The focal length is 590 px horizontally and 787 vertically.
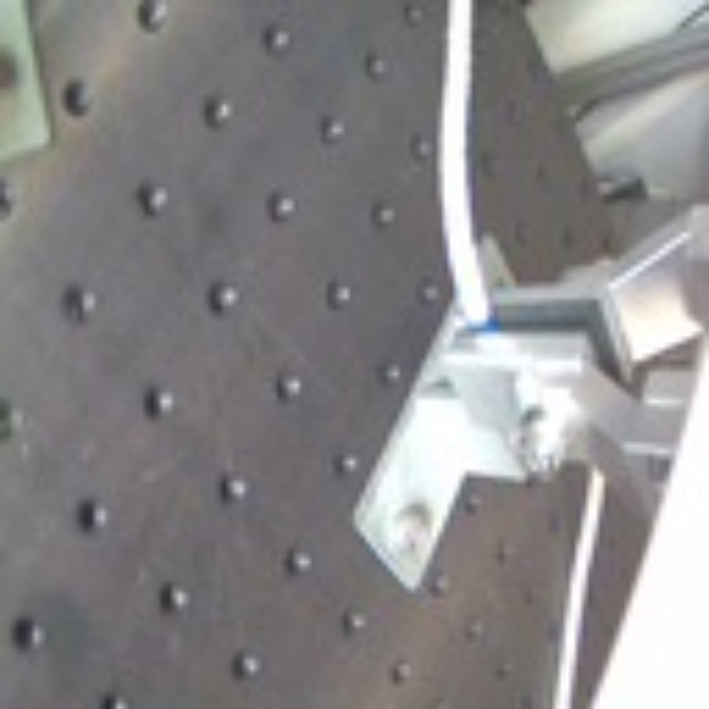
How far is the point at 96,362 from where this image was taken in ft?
0.39

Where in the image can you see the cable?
[456, 196]

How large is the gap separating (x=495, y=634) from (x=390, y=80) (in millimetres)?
145

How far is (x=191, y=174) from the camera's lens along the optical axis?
0.13 m

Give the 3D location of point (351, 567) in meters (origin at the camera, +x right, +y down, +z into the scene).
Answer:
(0.000, 0.043, 0.159)

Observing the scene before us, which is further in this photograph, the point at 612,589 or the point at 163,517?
the point at 612,589

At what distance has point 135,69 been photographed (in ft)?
0.40

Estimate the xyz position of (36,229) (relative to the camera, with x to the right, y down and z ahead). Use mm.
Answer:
(-65, -20, 109)

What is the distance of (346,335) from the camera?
15.8 cm

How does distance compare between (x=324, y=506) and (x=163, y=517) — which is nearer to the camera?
(x=163, y=517)

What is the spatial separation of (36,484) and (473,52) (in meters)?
0.17

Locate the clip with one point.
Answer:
[445, 473]

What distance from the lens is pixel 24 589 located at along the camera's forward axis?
4.22 inches

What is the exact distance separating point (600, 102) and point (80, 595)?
39.09 inches

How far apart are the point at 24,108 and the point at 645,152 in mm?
1013

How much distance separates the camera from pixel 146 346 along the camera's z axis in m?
0.12

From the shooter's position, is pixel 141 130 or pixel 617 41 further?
pixel 617 41

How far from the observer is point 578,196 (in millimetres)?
234

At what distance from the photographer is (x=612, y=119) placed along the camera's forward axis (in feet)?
2.99
